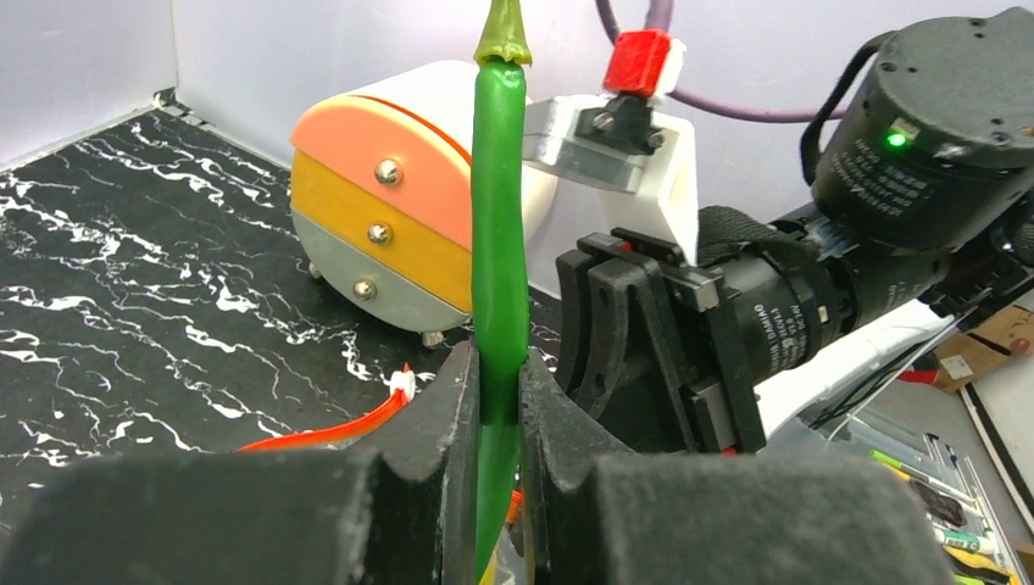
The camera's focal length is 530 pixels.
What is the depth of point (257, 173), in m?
0.69
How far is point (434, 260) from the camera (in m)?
0.49
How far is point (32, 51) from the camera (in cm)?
55.5
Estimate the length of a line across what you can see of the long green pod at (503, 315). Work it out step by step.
Actual size ~ 1.3 cm
Opposite edges: (473, 316), (528, 315)
Size in pixels = sqrt((528 - 473)**2 + (316 - 315)**2) = 55 px
